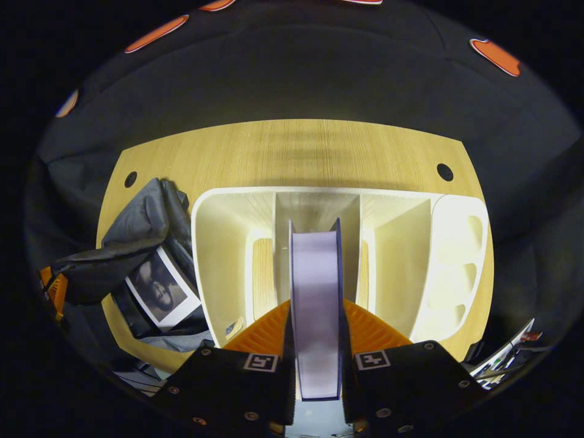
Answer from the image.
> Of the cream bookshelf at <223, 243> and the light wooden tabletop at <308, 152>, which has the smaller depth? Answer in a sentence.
Measured from the camera, the closer of the cream bookshelf at <223, 243> and the light wooden tabletop at <308, 152> is the cream bookshelf.
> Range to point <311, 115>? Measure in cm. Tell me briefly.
Point <311, 115> lies at roughly 40.9 centimeters from the camera.
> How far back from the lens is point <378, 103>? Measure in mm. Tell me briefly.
Measured from the camera, point <378, 103> is 323 millimeters away.
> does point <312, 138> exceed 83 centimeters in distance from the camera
No
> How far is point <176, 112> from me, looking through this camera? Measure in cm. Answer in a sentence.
Relative to the camera, point <176, 112> sits at a depth of 34.7 centimeters.
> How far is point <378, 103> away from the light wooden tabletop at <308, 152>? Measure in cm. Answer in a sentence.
The actual distance between point <378, 103> and the light wooden tabletop at <308, 152> is close to 20.7 centimeters.
